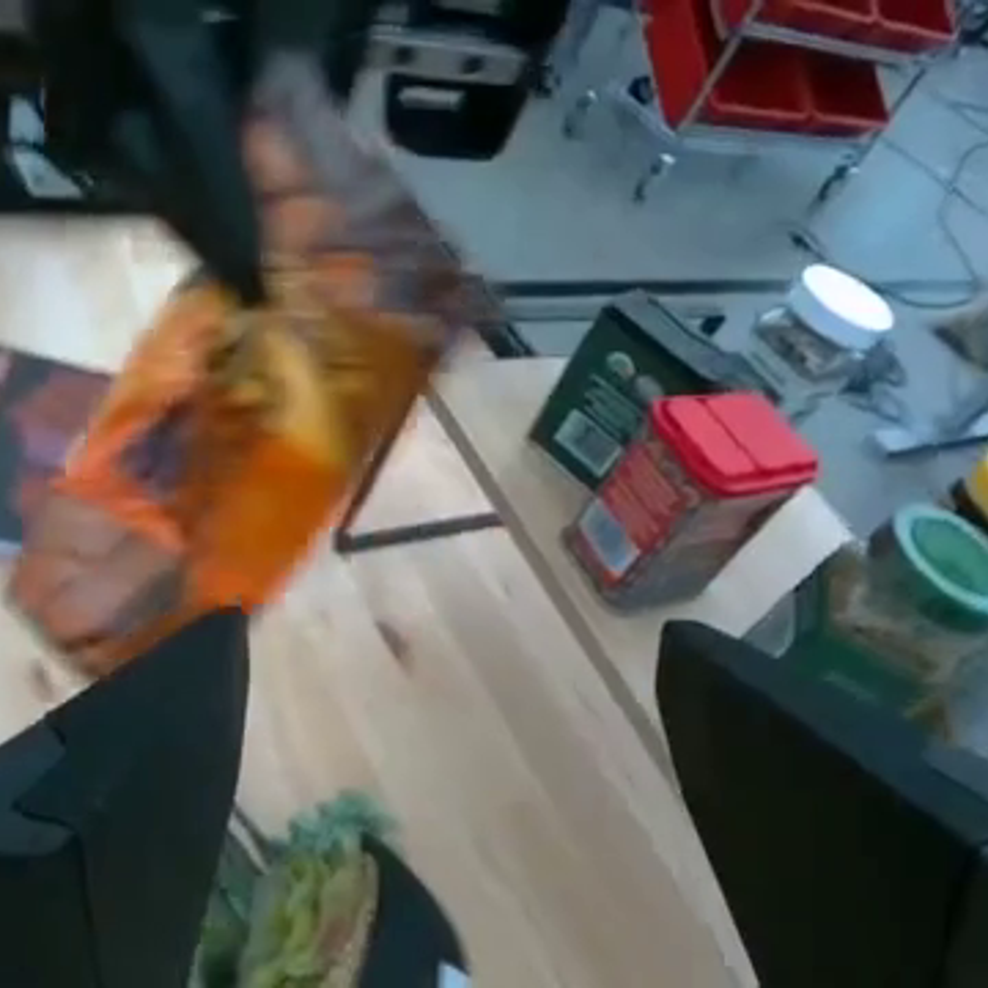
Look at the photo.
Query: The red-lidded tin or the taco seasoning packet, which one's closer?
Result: taco seasoning packet
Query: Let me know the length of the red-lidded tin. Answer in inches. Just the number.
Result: 3.8
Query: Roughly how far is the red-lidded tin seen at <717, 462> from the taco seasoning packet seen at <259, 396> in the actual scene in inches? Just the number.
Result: 8.5
